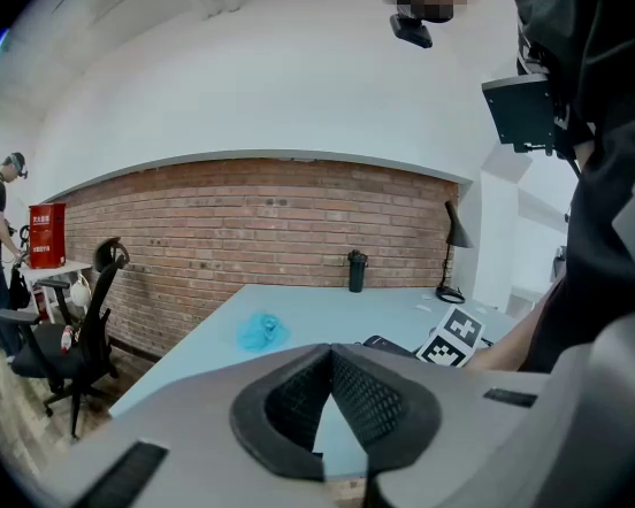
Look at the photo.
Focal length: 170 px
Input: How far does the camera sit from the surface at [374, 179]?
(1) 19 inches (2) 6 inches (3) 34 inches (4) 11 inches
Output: (3)
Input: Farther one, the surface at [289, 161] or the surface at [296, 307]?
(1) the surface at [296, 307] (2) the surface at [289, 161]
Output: (2)
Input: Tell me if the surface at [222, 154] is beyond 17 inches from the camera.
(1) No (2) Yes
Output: (2)
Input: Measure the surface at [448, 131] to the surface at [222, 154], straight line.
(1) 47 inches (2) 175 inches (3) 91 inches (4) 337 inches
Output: (1)
